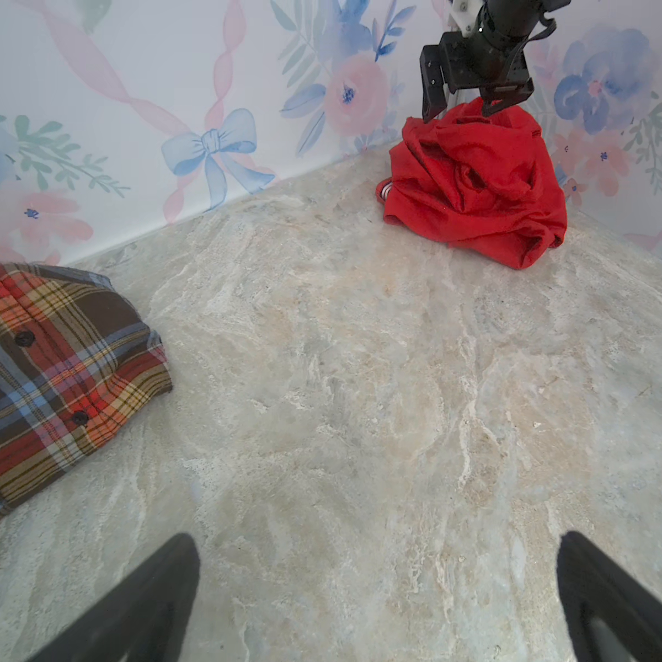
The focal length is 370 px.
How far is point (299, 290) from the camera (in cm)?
48.7
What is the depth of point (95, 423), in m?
0.32
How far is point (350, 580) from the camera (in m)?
0.30
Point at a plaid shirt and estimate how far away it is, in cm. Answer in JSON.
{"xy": [9, 359], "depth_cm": 30.4}
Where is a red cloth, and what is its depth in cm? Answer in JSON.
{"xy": [476, 194], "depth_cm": 50.1}
